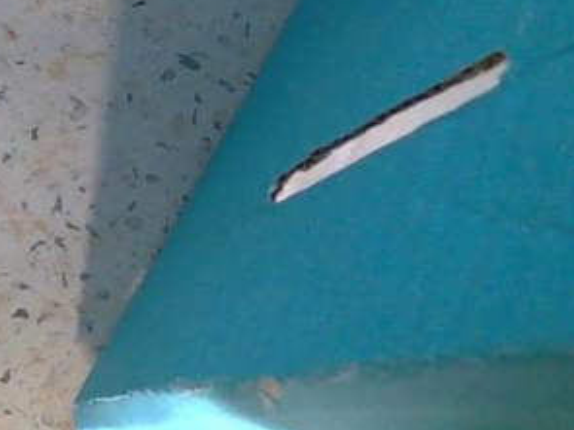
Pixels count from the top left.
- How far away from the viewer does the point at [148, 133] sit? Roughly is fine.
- I'd say 6 inches.
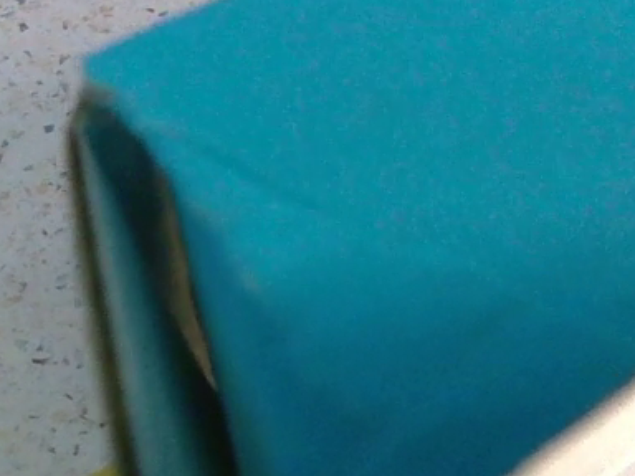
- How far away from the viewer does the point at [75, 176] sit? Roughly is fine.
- I'd say 7 inches.
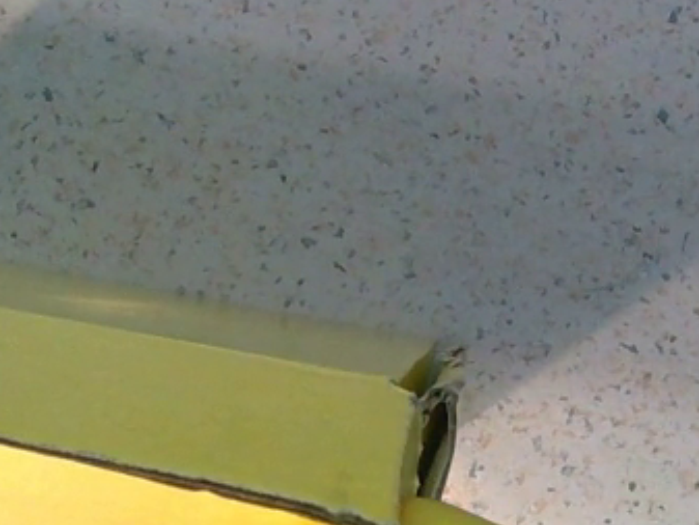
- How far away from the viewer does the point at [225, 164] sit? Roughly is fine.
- I'd say 10 inches.
